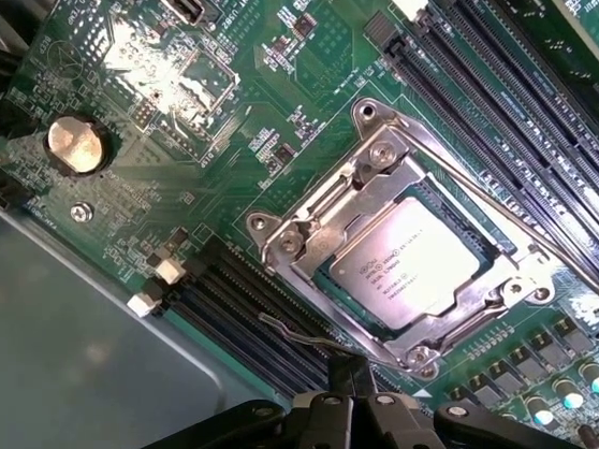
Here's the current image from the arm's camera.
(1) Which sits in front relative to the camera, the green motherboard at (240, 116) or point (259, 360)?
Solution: The green motherboard at (240, 116)
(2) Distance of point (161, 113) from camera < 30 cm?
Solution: Yep
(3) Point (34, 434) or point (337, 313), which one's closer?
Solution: Point (34, 434)
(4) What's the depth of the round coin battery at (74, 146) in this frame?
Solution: 15.3 cm
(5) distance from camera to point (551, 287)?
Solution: 15.3 cm
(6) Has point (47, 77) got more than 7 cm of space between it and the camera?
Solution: Yep
